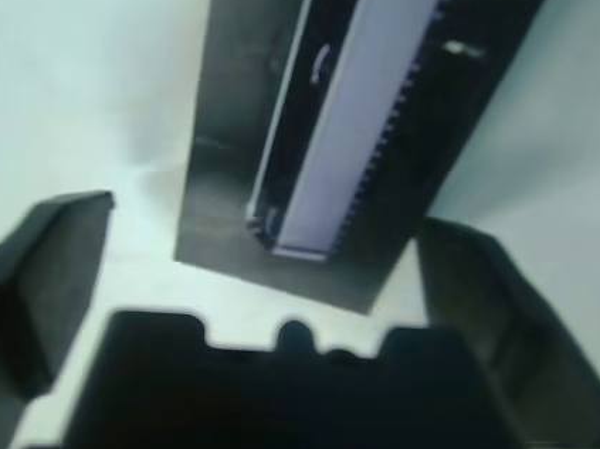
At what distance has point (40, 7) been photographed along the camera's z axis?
104 millimetres

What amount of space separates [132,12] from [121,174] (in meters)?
0.047

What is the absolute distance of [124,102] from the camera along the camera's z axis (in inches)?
4.61

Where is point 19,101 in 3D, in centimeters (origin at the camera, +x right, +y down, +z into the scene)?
(-8.2, -3.6, 11.7)

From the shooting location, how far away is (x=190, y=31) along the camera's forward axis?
0.107 meters

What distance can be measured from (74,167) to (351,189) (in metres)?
0.088

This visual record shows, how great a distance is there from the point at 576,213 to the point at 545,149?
0.078ft

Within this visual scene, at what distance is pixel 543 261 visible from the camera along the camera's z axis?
134mm

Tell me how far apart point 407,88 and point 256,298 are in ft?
0.302

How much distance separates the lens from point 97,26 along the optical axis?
0.107 meters

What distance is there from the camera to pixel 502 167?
119 mm

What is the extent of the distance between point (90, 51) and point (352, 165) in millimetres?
77

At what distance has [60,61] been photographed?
4.38 inches

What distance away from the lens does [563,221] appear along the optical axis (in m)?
0.127

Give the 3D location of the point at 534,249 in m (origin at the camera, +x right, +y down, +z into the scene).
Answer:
(0.071, 0.008, 0.133)

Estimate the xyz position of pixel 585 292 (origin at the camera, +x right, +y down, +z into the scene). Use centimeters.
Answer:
(9.1, 2.2, 14.0)

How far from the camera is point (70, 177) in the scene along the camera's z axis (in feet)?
0.426
